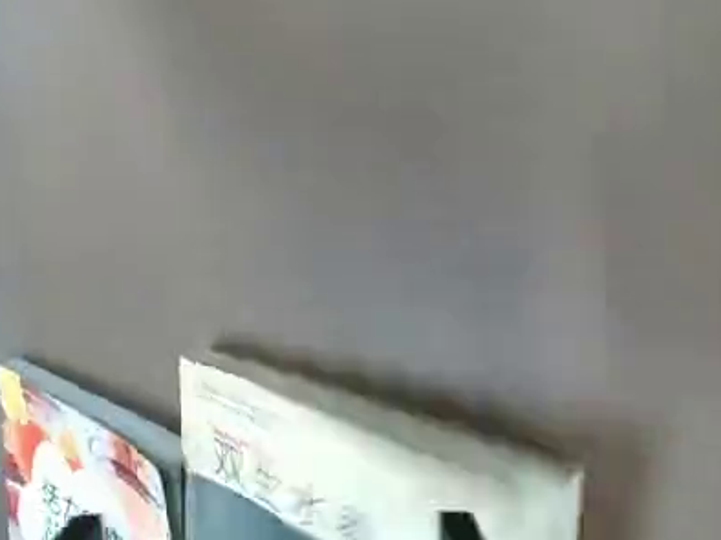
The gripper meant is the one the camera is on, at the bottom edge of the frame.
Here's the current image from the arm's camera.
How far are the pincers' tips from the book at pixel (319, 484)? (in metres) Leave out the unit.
0.095

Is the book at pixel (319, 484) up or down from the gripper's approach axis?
down

